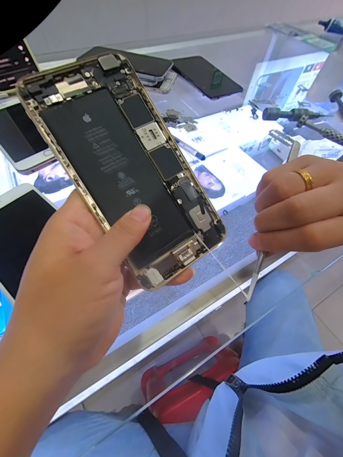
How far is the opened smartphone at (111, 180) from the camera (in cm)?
13.5
